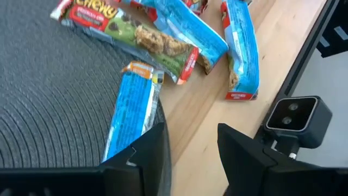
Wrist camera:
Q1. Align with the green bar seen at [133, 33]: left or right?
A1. left

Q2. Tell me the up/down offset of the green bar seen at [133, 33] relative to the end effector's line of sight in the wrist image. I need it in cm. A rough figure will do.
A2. up by 6cm

